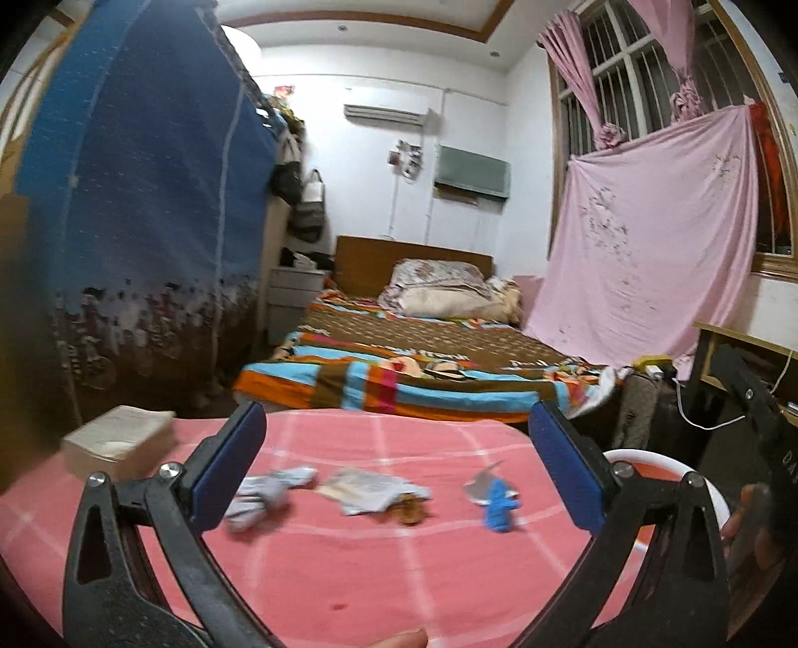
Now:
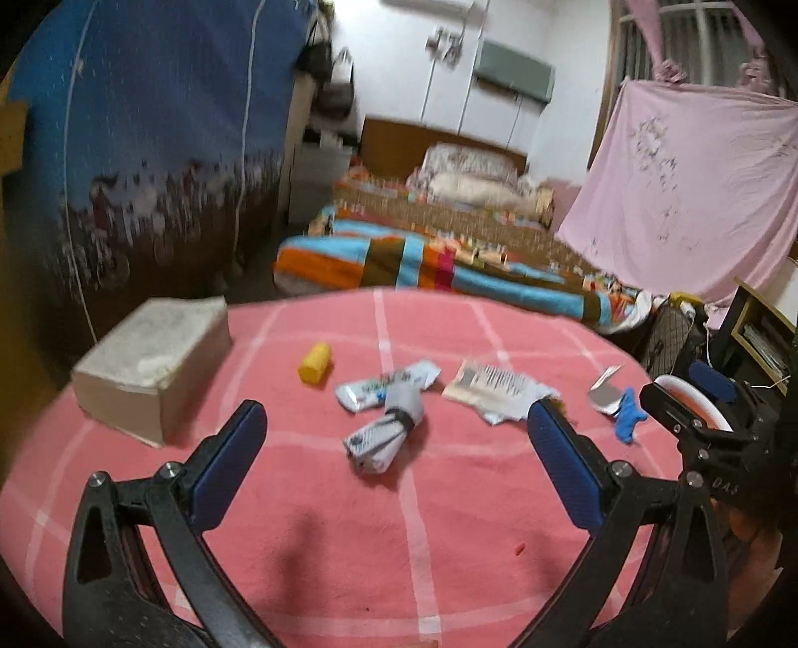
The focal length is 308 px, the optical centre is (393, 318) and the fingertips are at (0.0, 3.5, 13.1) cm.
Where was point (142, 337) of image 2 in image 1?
[112, 428]
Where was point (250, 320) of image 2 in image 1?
[191, 430]
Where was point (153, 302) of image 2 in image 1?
[123, 407]
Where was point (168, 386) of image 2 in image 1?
[124, 460]
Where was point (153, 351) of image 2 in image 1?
[118, 438]
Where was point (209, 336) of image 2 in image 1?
[159, 435]
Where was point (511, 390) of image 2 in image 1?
[372, 488]
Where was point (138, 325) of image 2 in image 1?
[110, 420]
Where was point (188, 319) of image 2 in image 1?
[145, 422]
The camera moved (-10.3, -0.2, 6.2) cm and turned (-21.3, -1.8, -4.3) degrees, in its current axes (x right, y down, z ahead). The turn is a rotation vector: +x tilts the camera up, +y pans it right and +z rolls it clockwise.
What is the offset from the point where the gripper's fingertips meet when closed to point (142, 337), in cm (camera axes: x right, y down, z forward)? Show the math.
Same point in image 1: (112, 428)
Lens distortion: too large to triangulate
Depth ≈ 16.5 cm
Right of the camera ≈ -18.0 cm
Down from the camera ≈ 1.4 cm
Offset = (right, down, depth) - fingertips = (-18.0, 1.4, 16.5) - (0.0, 3.5, 13.1) = (-18.0, -2.1, 3.4) cm
Between the fingers? no
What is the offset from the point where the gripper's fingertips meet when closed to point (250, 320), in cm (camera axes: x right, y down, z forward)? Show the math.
Same point in image 1: (191, 430)
Lens distortion: too large to triangulate
Depth ≈ 27.4 cm
Right of the camera ≈ -13.8 cm
Down from the camera ≈ 0.2 cm
Offset = (right, down, depth) - fingertips = (-13.8, 0.2, 27.4) - (0.0, 3.5, 13.1) = (-13.8, -3.3, 14.3) cm
Between the fingers? no
